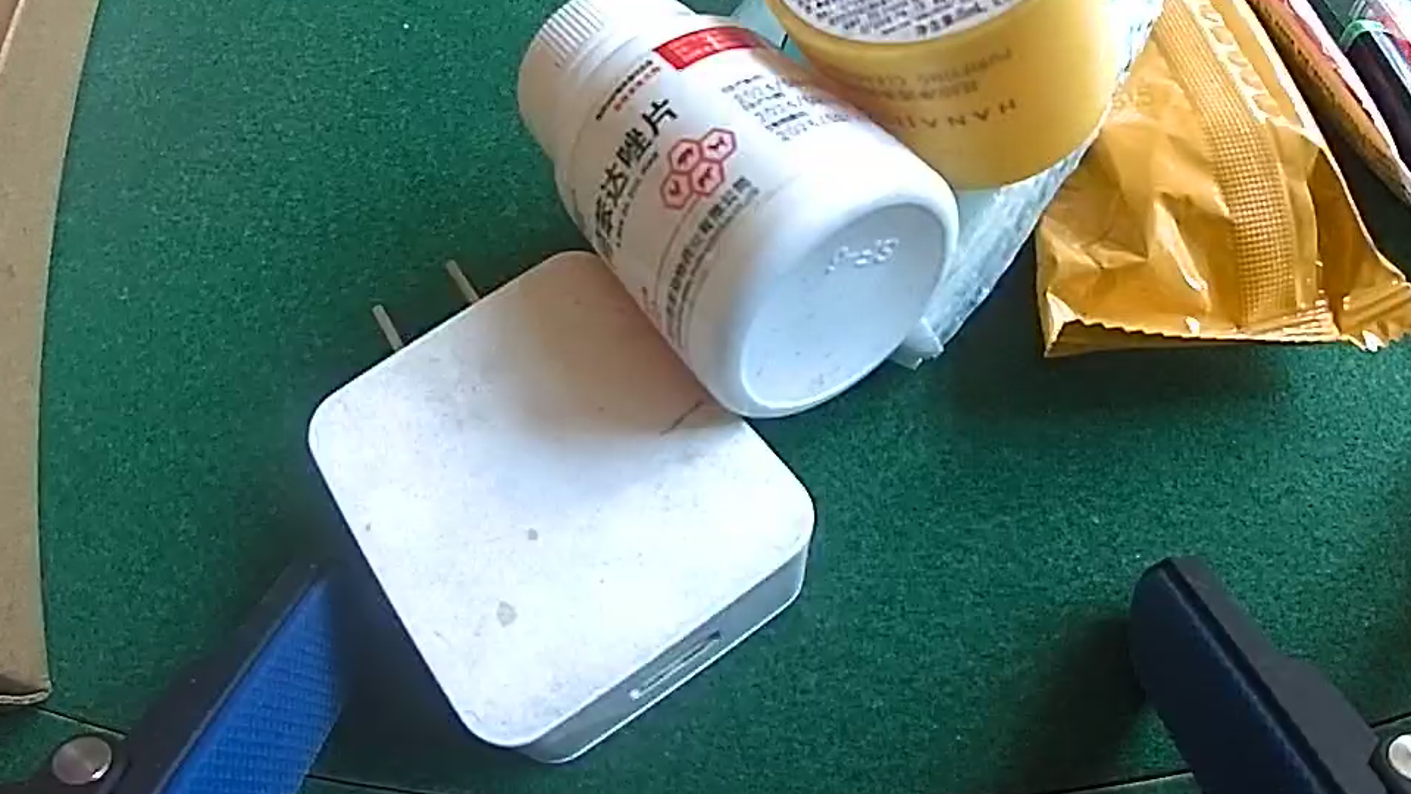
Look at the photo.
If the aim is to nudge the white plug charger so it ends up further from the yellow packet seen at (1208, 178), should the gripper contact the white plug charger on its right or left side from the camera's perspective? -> right
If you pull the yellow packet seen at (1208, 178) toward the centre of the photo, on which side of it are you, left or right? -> left
